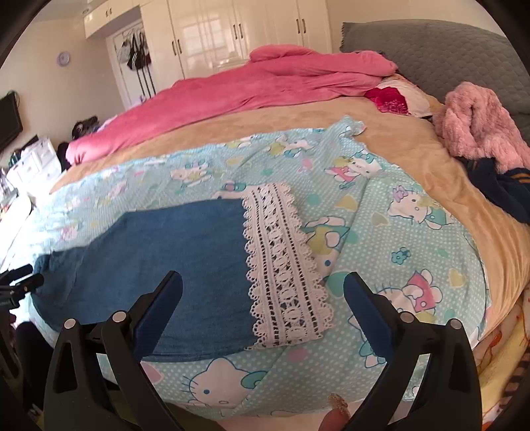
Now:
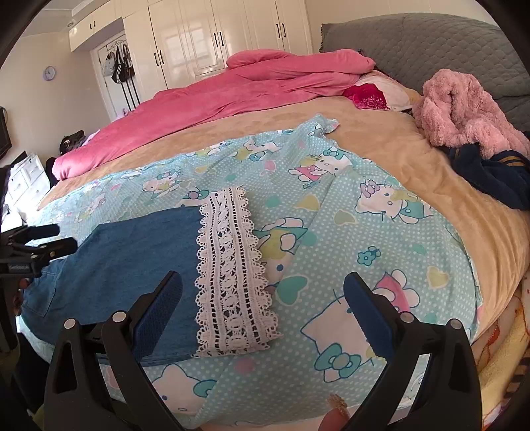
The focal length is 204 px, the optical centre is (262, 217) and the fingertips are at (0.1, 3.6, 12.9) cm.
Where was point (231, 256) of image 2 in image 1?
[282, 251]
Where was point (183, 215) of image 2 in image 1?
[223, 207]
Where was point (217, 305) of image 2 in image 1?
[273, 298]
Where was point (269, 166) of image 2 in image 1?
[307, 164]
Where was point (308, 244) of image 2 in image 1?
[352, 242]
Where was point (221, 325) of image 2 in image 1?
[279, 317]
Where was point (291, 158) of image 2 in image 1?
[326, 158]
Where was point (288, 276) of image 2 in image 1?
[336, 270]
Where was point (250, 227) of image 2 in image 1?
[298, 224]
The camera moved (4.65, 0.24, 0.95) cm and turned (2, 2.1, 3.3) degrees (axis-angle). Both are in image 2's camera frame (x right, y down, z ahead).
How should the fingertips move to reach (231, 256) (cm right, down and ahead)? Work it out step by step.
Match in image 1: (282, 251)
Lens distortion: small
With the camera's turn undone = (282, 251) rotated by (-2, -2.1, -3.3) degrees = (277, 257)
Disparity in x = 277 − 231 = 46 px
Pixels from centre = 277 − 262 = 15 px
Depth = (focal length × move right − pixels from centre × move ahead) ÷ disparity = (204 × 4.65 − 15 × 0.95) ÷ 46 = (948.6 − 14.25) ÷ 46 = 934.35 ÷ 46 = 20.3 cm
Right of the camera = (x − centre x) × depth ÷ focal length = (231 − 262) × 20.3 ÷ 204 = -3.1 cm
Down from the camera = (y − centre y) × depth ÷ focal length = (256 − 217) × 20.3 ÷ 204 = 3.9 cm
Offset = (right, down, depth) − fingertips = (-3.1, 3.9, 20.3) − (0.1, 3.6, 12.9) = (-3.2, 0.3, 7.4) cm
Between the fingers? no
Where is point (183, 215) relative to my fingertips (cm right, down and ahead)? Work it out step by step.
Match in image 1: (223, 207)
Lens distortion: too large to triangulate
Depth ≈ 27.4 cm
Right of the camera ≈ -11.3 cm
Down from the camera ≈ -0.3 cm
Offset = (right, down, depth) − fingertips = (-11.3, -0.3, 27.4) − (0.1, 3.6, 12.9) = (-11.4, -3.9, 14.5) cm
Between the fingers? no
